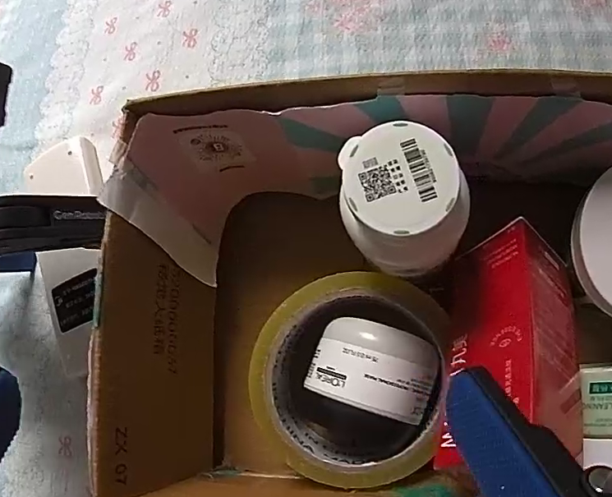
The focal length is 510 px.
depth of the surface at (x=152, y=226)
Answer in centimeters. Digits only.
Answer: 20.9
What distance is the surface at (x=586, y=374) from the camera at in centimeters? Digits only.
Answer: 17.4
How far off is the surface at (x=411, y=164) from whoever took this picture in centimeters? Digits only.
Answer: 15.8
